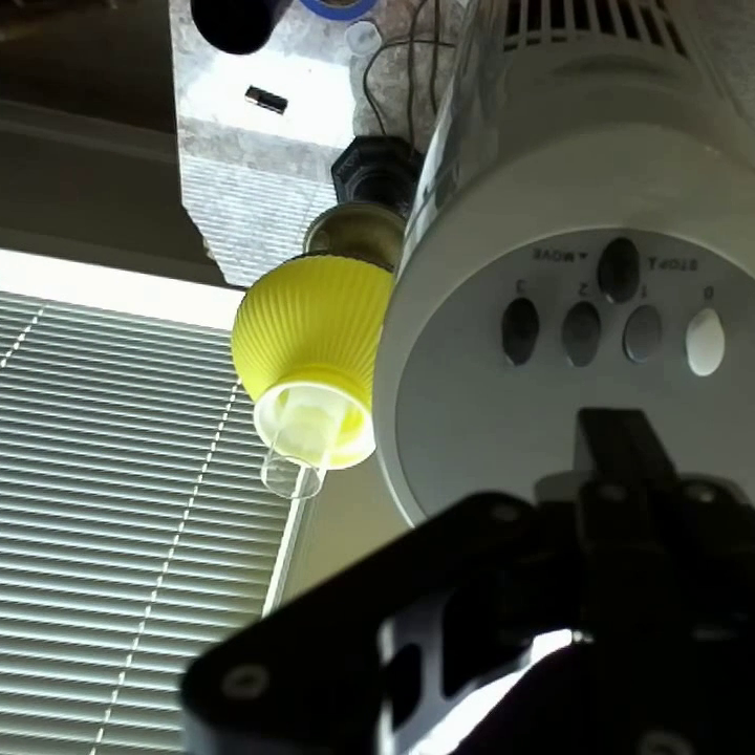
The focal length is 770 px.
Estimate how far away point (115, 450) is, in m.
1.015
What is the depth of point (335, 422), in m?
0.661
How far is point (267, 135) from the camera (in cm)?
96.6
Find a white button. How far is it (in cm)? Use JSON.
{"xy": [707, 328], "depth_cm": 21.9}
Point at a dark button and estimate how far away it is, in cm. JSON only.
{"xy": [581, 331], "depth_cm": 22.2}
